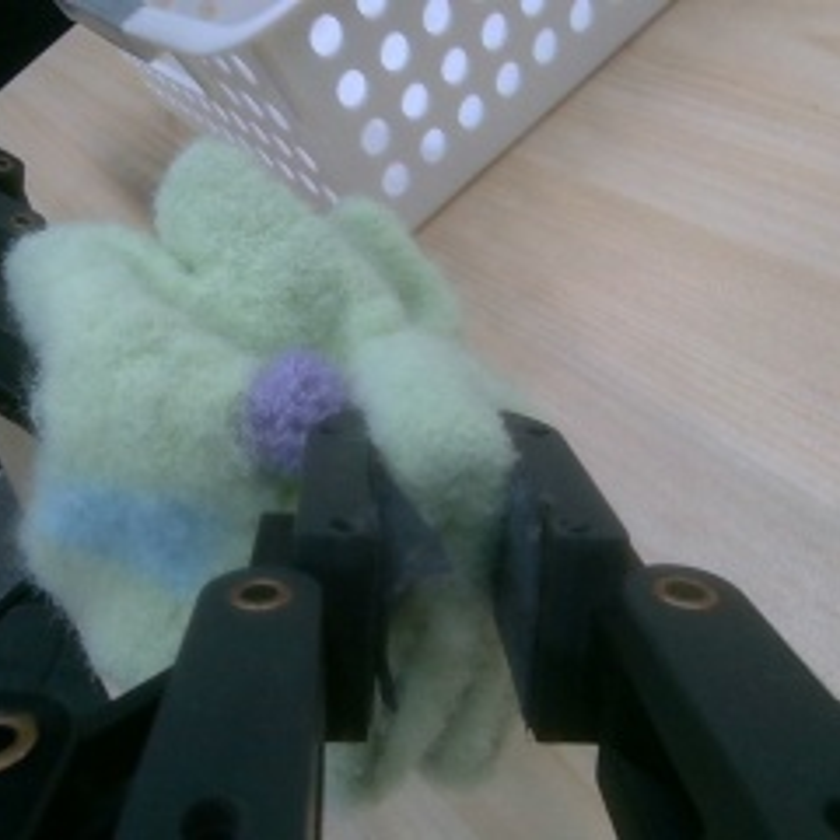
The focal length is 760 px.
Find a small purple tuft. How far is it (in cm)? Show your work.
Location: (299, 393)
Endpoints: (256, 453), (324, 359)
Size in pixels = sqrt((324 - 256)^2 + (453 - 359)^2) = 116 px
True size: about 1.4 cm
Depth = focal length * true size / size in pixels = 760 * 1.4 / 116 = 9.2 cm
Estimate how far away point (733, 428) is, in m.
0.16
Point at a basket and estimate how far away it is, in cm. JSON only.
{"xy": [376, 96], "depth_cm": 20.0}
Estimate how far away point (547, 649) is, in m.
0.07
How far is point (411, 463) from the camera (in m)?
0.09
